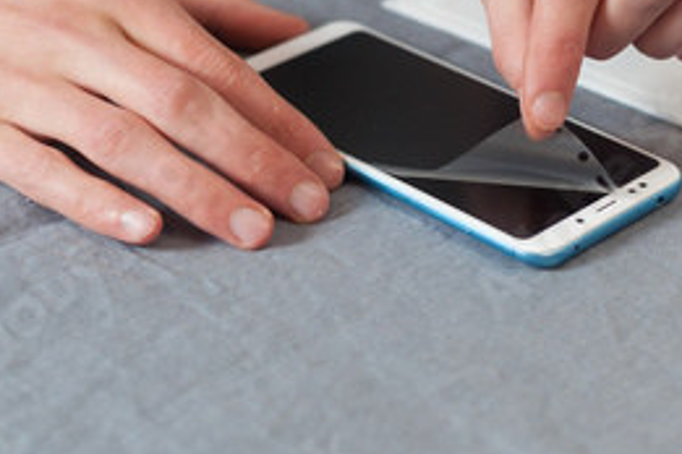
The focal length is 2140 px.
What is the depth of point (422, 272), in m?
0.578
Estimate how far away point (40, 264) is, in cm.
58.2
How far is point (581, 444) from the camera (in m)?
0.526
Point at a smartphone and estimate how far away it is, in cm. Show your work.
Pixel: (466, 147)
Edges: (252, 58), (633, 220)
Size in the image = sqrt((633 - 252)^2 + (220 - 58)^2) = 414 px
Physical size: about 12.0 cm
Depth = focal length * physical size / size in the image = 2140 * 12.0 / 414 = 62.0 cm
